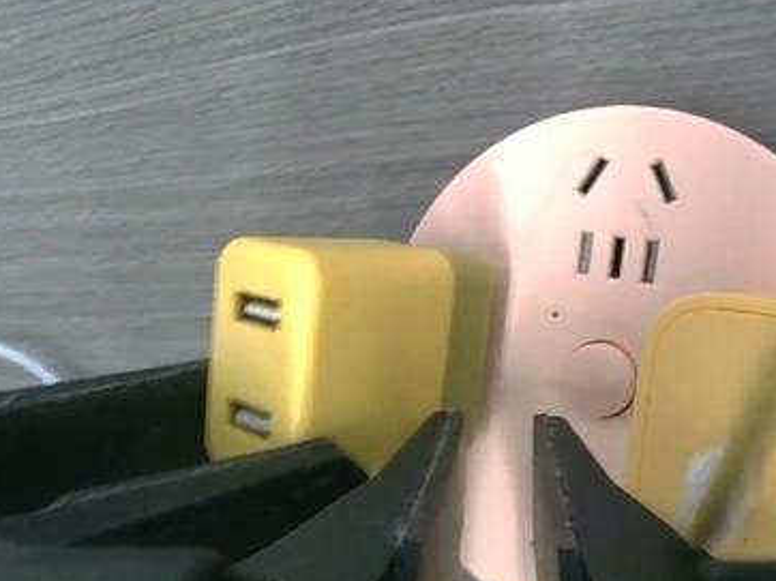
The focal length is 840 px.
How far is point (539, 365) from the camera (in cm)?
15.9
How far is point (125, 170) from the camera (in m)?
0.255
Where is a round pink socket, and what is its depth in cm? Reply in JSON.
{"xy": [605, 213], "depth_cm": 15.2}
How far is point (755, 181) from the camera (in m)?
0.140
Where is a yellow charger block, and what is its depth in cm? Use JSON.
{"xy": [344, 337], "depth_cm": 12.9}
